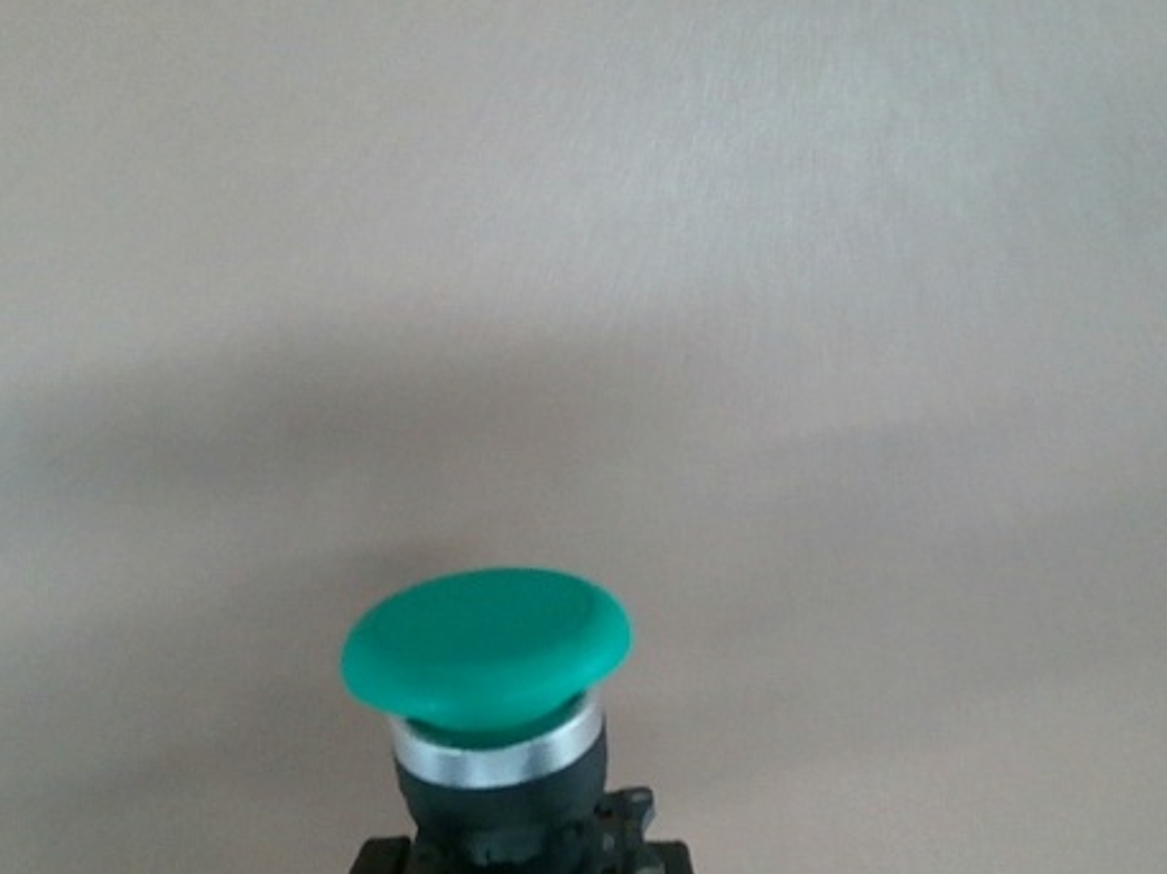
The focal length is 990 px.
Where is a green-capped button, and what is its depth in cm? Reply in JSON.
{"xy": [477, 653], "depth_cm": 12.6}
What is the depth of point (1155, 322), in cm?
21.6
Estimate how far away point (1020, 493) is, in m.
0.23
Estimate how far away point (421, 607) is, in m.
0.14
